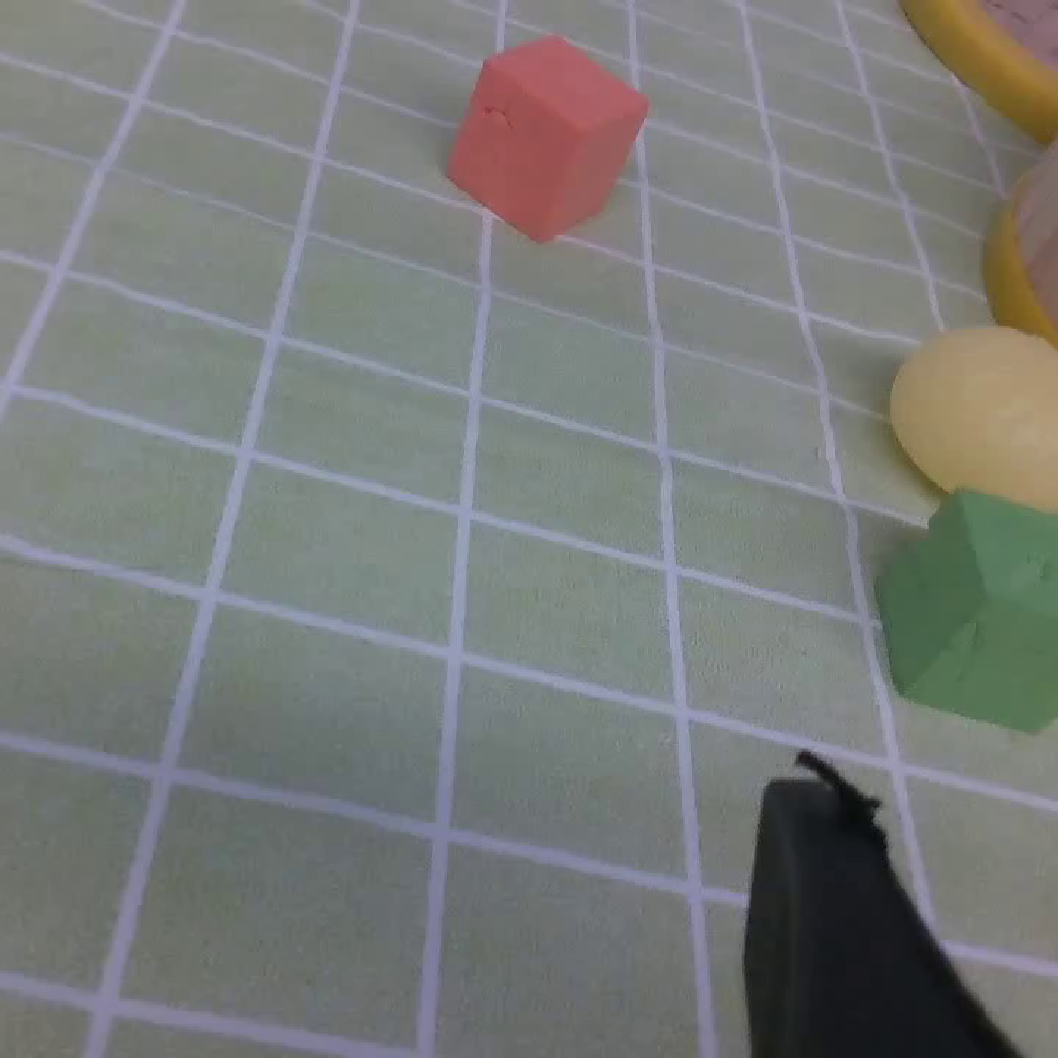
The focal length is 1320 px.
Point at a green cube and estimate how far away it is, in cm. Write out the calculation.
Pixel: (998, 592)
Edge pixels: (972, 716), (1035, 511)
Size in the image = √((1035 − 972)² + (716 − 511)²) = 214 px
Actual size ≈ 4.6 cm
Depth = focal length × actual size ÷ size in the image = 1320 × 4.6 ÷ 214 = 28.4 cm
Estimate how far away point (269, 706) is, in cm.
23.3
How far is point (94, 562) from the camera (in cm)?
24.1
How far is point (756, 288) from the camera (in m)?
0.381
